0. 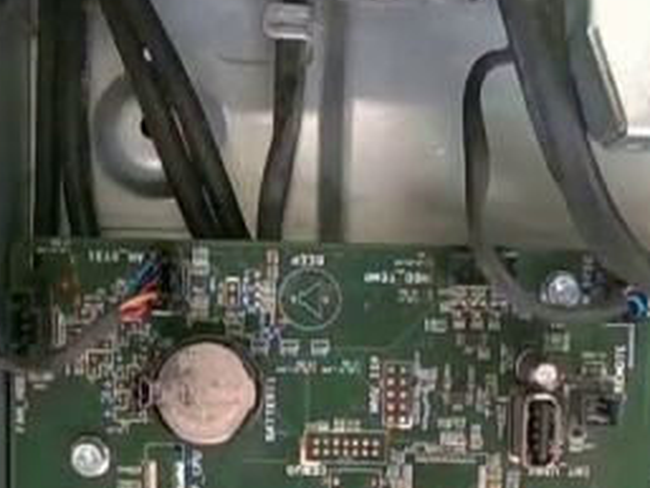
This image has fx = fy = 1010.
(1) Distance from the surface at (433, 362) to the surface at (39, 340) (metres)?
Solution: approx 0.079 m
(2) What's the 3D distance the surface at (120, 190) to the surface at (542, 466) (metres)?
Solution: ~0.107 m
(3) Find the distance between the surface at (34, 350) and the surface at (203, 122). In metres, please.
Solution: roughly 0.059 m
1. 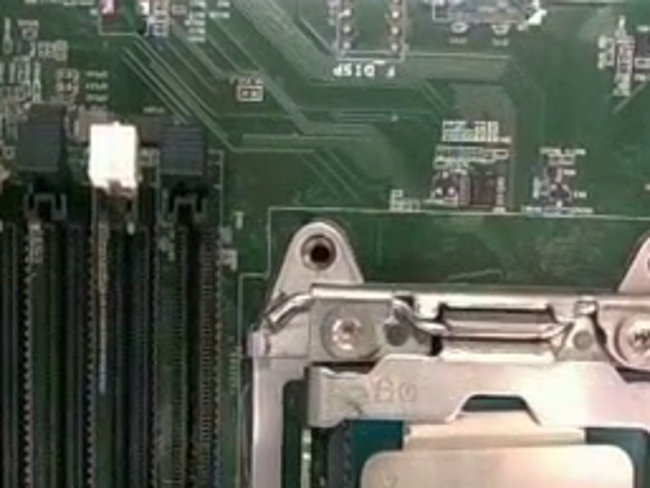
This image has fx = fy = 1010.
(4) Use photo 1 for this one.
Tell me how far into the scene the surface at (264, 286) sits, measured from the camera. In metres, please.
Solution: 0.163 m or so.
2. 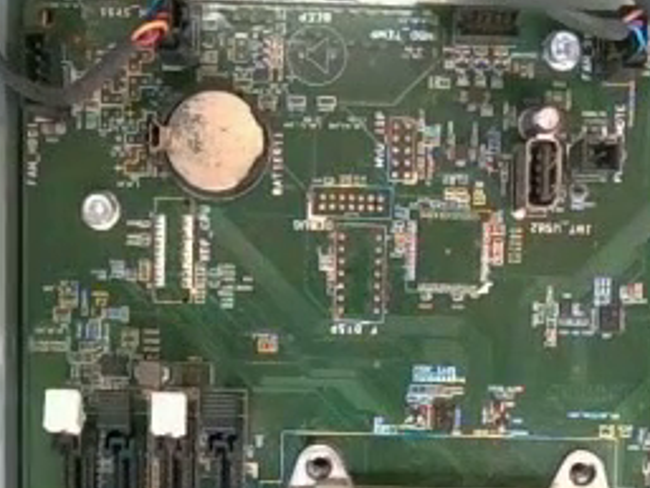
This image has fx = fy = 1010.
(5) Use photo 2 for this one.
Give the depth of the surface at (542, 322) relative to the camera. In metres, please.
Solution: 0.214 m or so.
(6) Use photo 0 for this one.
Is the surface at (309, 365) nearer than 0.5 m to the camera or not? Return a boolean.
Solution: true
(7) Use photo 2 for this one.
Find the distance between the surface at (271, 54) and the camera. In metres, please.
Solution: 0.217 m or so.
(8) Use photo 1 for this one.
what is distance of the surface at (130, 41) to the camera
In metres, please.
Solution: 0.166 m.
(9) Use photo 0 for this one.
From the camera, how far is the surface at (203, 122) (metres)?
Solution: Roughly 0.215 m from the viewpoint.
